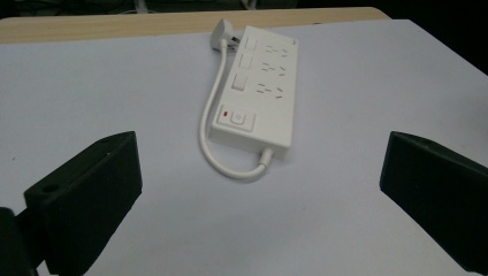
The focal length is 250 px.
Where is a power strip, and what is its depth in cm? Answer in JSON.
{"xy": [251, 127], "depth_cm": 26.1}
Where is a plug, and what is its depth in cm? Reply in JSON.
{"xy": [222, 32], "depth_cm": 34.8}
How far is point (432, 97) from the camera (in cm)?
41.2
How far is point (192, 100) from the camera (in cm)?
30.1
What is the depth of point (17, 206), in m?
0.195
